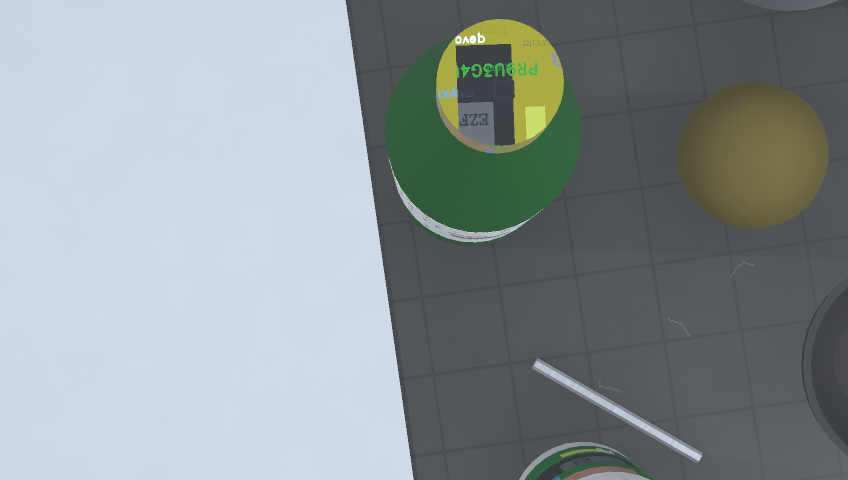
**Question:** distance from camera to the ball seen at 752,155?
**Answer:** around 0.49 metres

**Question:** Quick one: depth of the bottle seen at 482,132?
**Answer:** around 0.32 metres

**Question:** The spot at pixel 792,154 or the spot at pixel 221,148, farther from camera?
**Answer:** the spot at pixel 221,148

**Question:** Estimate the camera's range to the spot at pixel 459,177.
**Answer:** around 0.38 metres

